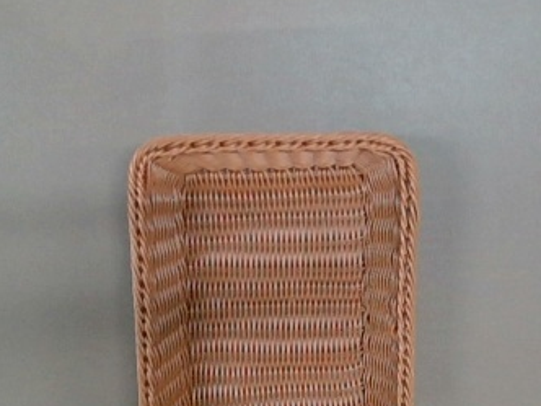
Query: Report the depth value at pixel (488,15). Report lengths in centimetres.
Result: 56.1 centimetres
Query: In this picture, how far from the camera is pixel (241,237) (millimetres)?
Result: 596 millimetres
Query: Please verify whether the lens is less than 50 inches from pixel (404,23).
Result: yes
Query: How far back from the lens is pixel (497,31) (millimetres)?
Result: 562 millimetres
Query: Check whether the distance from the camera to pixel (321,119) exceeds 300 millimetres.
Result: yes
